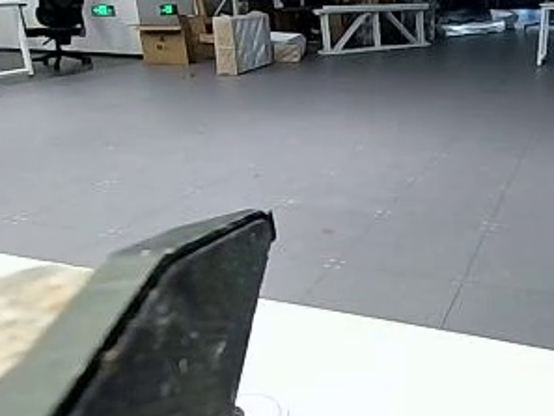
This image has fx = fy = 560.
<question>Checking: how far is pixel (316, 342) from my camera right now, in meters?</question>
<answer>around 0.462m</answer>
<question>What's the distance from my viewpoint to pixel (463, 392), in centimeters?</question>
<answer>around 38.1cm</answer>
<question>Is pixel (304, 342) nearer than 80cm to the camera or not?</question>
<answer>yes</answer>
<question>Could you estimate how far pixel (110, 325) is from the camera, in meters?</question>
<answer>around 0.069m</answer>
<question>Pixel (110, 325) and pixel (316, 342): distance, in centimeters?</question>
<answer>around 40.6cm</answer>
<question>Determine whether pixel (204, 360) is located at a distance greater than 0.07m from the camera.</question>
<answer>yes</answer>
